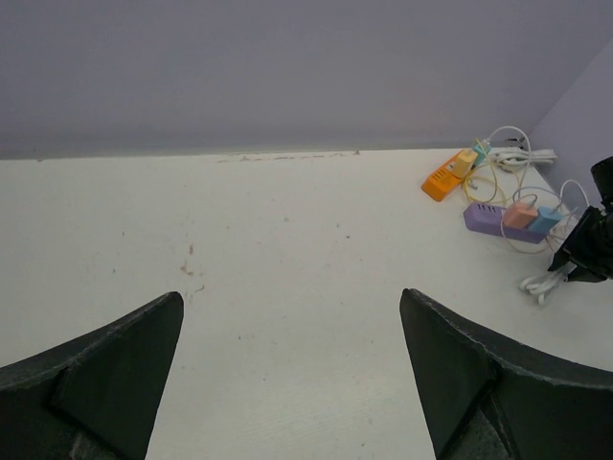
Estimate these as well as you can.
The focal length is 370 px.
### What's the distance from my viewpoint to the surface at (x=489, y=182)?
Estimated at 80.7cm.

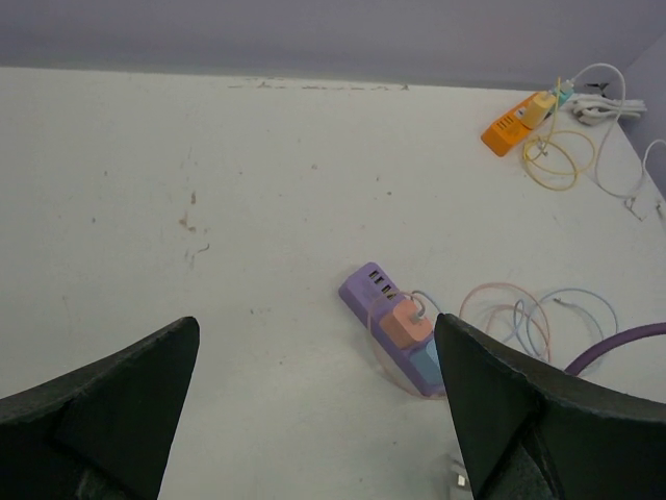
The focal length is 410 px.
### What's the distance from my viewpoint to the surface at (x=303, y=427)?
Estimated at 40.5cm.

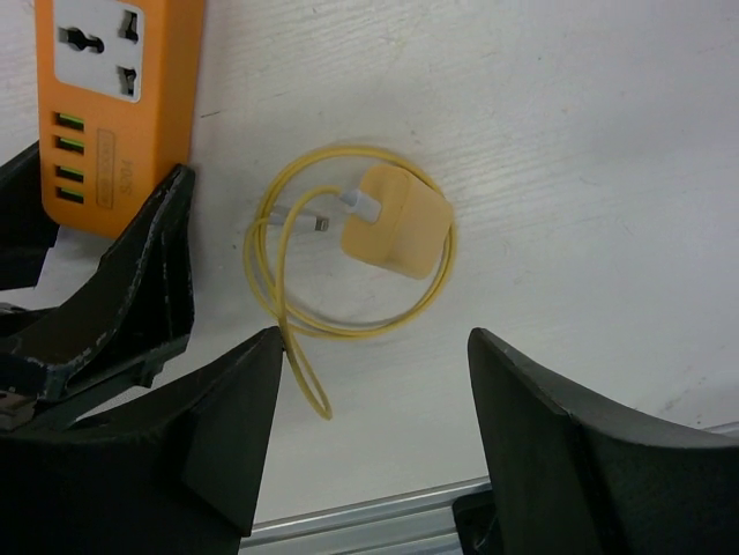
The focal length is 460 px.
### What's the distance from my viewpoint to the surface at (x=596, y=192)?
Estimated at 23.4cm.

